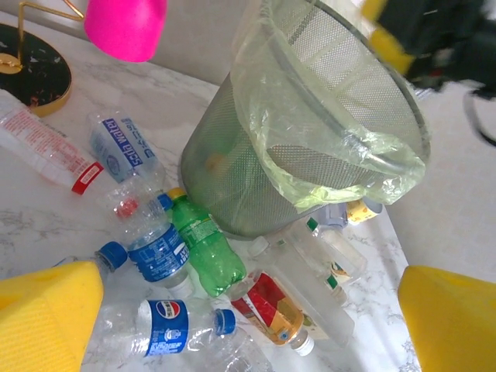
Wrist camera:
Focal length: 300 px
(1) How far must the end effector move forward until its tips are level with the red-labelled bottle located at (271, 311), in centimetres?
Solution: 20.0cm
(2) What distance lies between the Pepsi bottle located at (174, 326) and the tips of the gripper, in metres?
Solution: 0.269m
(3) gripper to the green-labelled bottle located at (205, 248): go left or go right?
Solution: left
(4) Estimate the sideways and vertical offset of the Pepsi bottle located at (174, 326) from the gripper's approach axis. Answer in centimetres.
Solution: left: 8.1cm, down: 21.8cm
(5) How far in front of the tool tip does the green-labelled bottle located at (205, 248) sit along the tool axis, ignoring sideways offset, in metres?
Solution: 0.235m
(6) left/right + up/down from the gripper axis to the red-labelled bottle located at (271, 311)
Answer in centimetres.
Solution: right: 2.8cm, down: 27.3cm
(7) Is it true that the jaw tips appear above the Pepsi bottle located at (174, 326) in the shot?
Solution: yes
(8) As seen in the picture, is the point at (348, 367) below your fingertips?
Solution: yes
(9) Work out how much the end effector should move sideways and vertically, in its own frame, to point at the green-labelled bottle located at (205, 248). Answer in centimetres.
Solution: left: 5.9cm, down: 19.6cm
